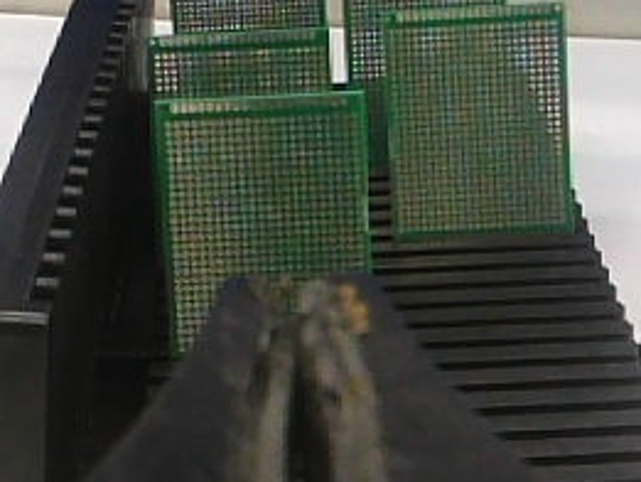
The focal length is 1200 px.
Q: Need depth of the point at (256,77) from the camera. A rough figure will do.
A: 38 cm
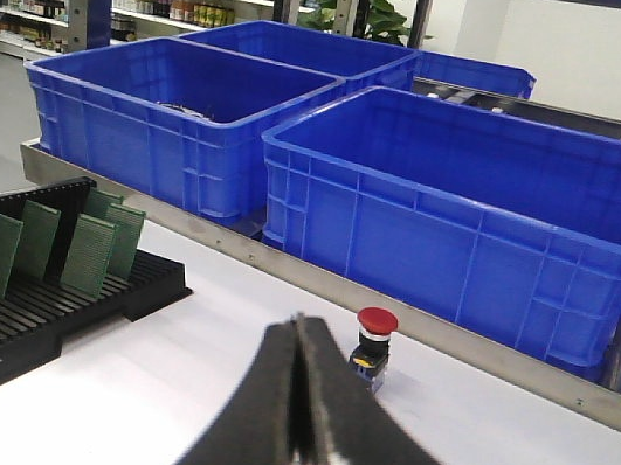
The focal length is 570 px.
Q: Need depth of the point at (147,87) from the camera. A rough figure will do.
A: 112 cm
